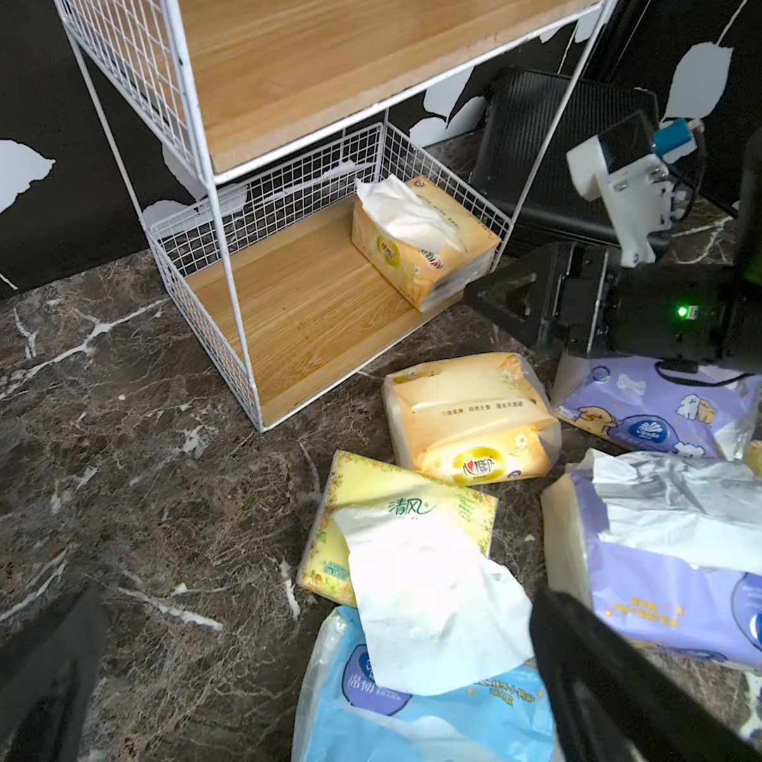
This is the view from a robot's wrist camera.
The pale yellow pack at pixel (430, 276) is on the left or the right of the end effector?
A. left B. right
B
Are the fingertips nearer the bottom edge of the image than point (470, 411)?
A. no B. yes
B
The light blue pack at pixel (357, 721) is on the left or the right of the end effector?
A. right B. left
A
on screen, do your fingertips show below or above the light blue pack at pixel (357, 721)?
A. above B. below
A
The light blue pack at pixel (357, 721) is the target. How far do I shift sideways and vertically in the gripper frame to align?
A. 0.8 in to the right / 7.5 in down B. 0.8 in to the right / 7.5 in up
A
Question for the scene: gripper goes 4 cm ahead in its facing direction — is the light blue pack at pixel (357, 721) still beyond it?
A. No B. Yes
B
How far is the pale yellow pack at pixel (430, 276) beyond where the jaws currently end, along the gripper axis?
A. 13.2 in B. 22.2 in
A
